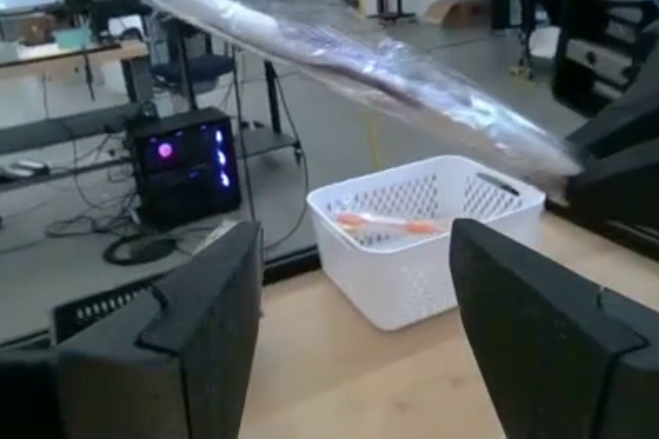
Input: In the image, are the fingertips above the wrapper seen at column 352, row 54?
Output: no
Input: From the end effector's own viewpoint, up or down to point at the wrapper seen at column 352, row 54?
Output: up
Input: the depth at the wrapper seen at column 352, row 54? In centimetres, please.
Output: 11.0 centimeters
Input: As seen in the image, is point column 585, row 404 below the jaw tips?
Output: yes
